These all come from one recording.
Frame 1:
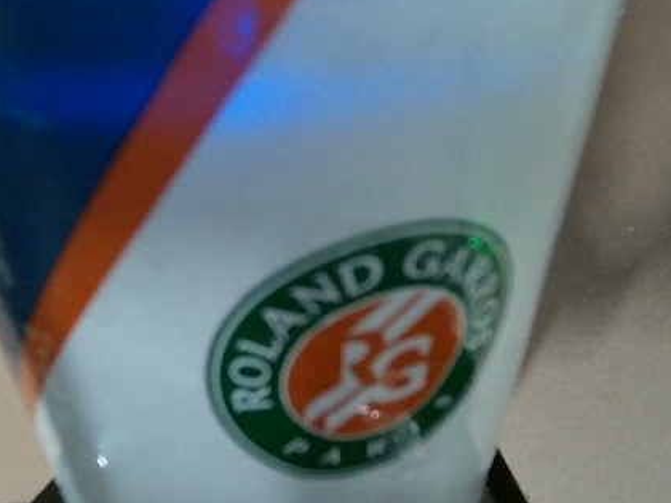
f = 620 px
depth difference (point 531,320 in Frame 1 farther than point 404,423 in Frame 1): 0.06 m
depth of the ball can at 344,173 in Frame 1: 0.05 m
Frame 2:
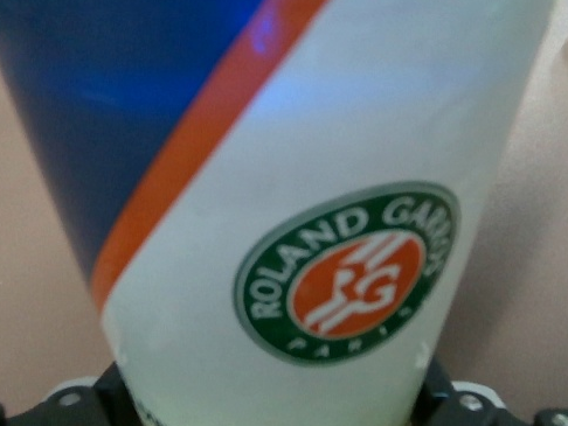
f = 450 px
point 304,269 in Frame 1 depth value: 0.05 m
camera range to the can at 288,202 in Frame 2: 0.06 m
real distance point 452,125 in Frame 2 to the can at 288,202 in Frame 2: 0.03 m
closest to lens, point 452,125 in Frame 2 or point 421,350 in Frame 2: point 452,125 in Frame 2
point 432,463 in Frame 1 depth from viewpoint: 0.09 m
